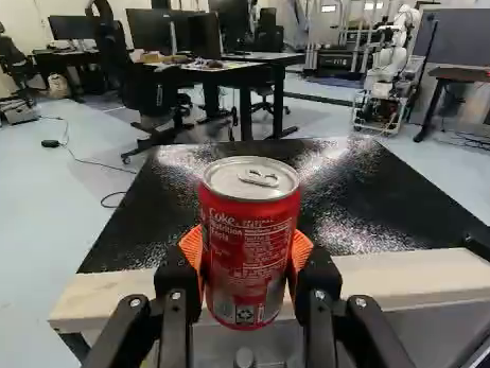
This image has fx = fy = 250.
**Need the red can's length. [cm]**
11.6 cm

**Tell me if the red can is wider than 12 cm. Return a boolean.**
false

